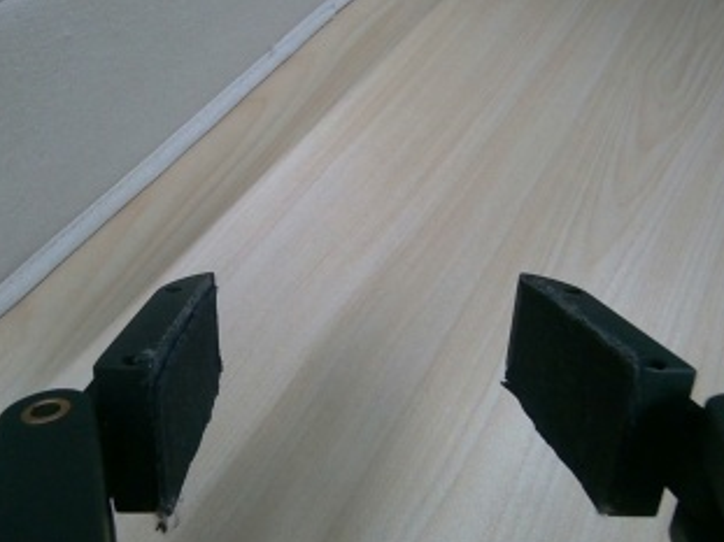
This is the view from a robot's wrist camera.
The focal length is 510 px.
Checking: how far is point [715, 219] from my camera right now? Give it in centimetres. Round it. Reply in plain English.
Maybe 25 cm.
Say the depth of point [408, 340]. Give it in centimetres. Round it. Reply in plain English.
I'd estimate 20 cm.
I need to know which is nearer the camera, point [648, 438] or point [292, 61]. Reply in plain English.
Point [648, 438] is closest.
Say how much deeper point [543, 84] sits than point [189, 184]. Give it in centimetres. Round it. Reply in plain English.
7 cm more distance.
